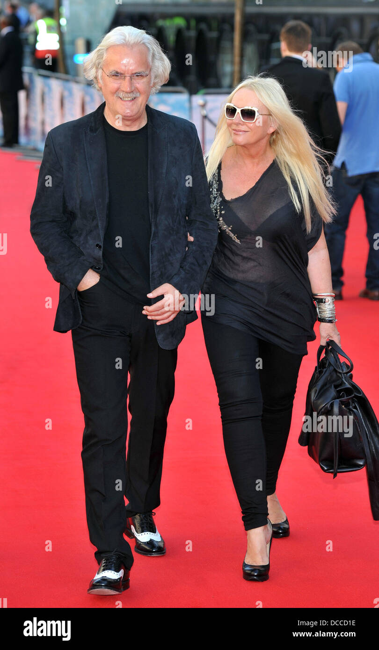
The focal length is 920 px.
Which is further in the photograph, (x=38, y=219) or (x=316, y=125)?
(x=316, y=125)

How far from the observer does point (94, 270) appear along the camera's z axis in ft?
10.6

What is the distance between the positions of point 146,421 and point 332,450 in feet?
2.37

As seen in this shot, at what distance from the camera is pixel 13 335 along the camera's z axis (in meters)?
6.71

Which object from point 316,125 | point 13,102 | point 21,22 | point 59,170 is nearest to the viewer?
point 59,170

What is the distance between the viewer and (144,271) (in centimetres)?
326

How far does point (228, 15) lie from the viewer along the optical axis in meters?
19.8

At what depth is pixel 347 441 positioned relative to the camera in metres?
3.49

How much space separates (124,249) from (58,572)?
1250 millimetres

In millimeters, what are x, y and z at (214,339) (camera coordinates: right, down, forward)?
(94, 57, 3512)

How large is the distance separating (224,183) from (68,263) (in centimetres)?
77

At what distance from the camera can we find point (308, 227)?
140 inches

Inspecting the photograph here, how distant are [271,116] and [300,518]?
172 centimetres

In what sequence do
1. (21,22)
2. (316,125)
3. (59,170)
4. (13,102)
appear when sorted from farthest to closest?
(21,22), (13,102), (316,125), (59,170)

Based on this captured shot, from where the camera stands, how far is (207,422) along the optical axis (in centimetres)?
508

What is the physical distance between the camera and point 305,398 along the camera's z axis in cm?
548

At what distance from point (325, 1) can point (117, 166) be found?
17.1 metres

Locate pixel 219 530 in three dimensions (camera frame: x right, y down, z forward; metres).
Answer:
(0.12, 0.86, 3.85)

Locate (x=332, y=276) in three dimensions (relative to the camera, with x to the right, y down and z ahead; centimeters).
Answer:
(121, -41, 775)

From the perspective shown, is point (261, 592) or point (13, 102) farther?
point (13, 102)

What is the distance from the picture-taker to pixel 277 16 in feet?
62.4

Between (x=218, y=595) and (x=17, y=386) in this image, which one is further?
(x=17, y=386)

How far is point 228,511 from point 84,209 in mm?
1581
